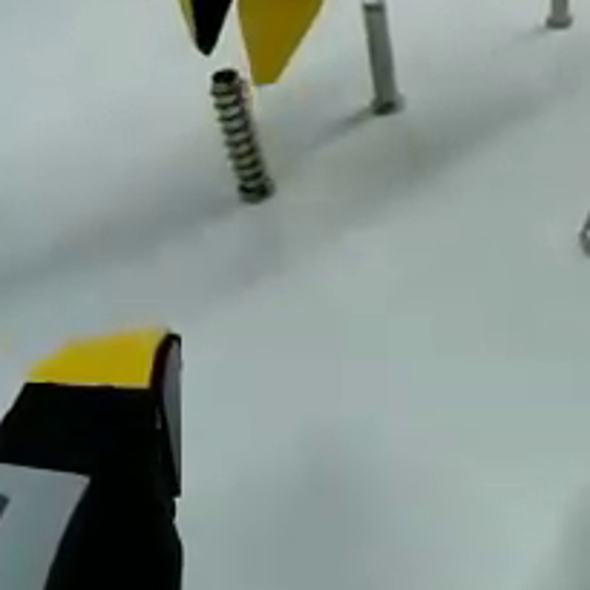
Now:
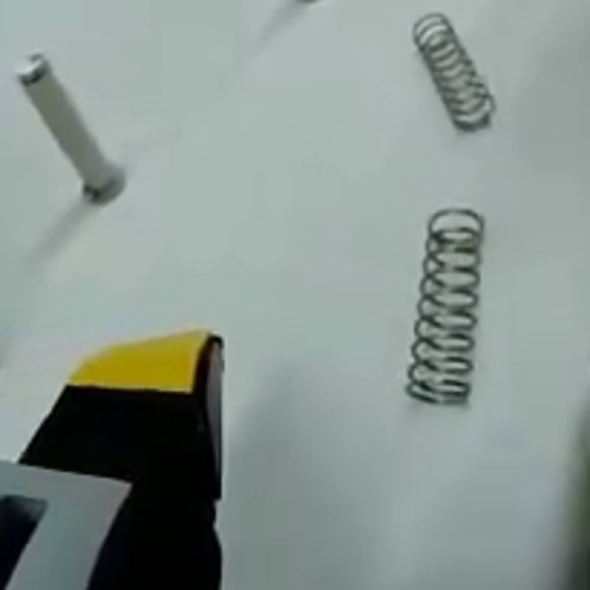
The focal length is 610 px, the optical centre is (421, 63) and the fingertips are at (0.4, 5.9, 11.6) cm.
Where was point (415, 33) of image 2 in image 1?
out of view
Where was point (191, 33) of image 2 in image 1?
[462, 30]
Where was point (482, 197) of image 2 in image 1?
out of view
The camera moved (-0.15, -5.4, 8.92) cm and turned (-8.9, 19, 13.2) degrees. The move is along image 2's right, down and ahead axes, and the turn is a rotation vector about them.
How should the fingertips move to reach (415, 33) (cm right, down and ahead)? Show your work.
Match in image 1: out of view, so can't triangulate
Estimated depth ≈ 23.5 cm
Right of the camera = (x - centre x) * depth / focal length = (415 - 421) * 23.5 / 610 = -0.2 cm
Down from the camera = (y - centre y) * depth / focal length = (33 - 63) * 23.5 / 610 = -1.2 cm
From the fingertips = (right, down, depth) - fingertips = (-0.2, -1.2, 23.5) - (0.4, 5.9, 11.6) = (-0.6, -7.1, 11.9) cm
Would closing now pinch that exact spot? no
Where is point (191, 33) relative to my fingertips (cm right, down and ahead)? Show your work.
Match in image 1: (462, 30)
Lens distortion: significant, but it mostly cancels in the depth
Without the rotation = (462, 30) rotated by (8.9, -19, -13.2) degrees = (235, -54)
Shift in y = -54 - 33 = -87 px
Pixels from centre = -54 - 63 = -117 px
Depth = (focal length * move down - pixels from centre * move ahead) / shift = (610 * (-5.4) - (-117) * 8.92) / (-87) = (-3294 - (-1043.64)) / (-87) = -2250.36 / (-87) = 25.9 cm
Right of the camera ≈ -10.3 cm
Down from the camera ≈ -1.3 cm
From the fingertips = (right, down, depth) - fingertips = (-10.3, -1.3, 25.9) - (0.4, 5.9, 11.6) = (-10.7, -7.2, 14.3) cm
Would closing now pinch that exact spot? no
